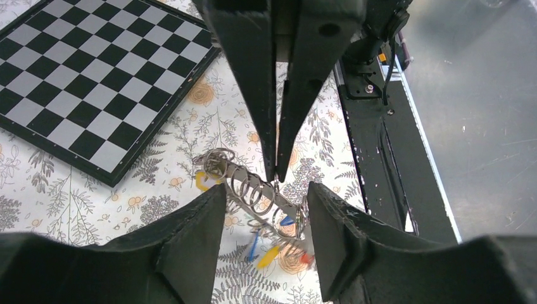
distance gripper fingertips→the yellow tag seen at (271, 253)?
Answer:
8.9 inches
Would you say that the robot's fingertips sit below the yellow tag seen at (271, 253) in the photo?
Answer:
no
